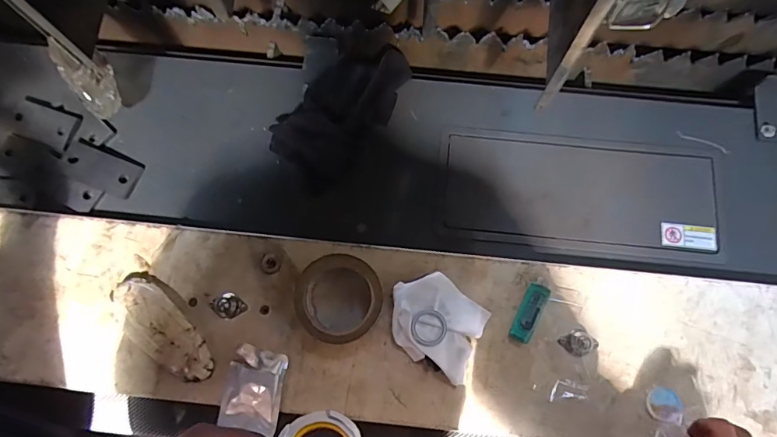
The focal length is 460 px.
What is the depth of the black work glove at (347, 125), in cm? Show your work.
Edges: (399, 50), (292, 165)
Real span ≈ 21.7 cm
Apparent span = √((399 - 292)² + (165 - 50)²) = 157 px
Distance = focal length × real span / apparent span = 460 × 21.7 / 157 = 63.6 cm
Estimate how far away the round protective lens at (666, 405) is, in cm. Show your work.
Edges: (664, 387), (664, 422)
Real span ≈ 4.1 cm
Apparent span = 422 - 387 = 35 px
Distance = focal length × real span / apparent span = 460 × 4.1 / 35 = 53.9 cm
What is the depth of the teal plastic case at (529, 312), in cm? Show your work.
Edges: (542, 284), (516, 340)
Real span ≈ 7.4 cm
Apparent span = √((542 - 516)² + (340 - 284)²) = 62 px
Distance = focal length × real span / apparent span = 460 × 7.4 / 62 = 54.9 cm
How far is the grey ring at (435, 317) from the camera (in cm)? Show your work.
Edges: (410, 328), (448, 328)
Real span ≈ 4.4 cm
Apparent span = 448 - 410 = 38 px
Distance = focal length × real span / apparent span = 460 × 4.4 / 38 = 53.3 cm
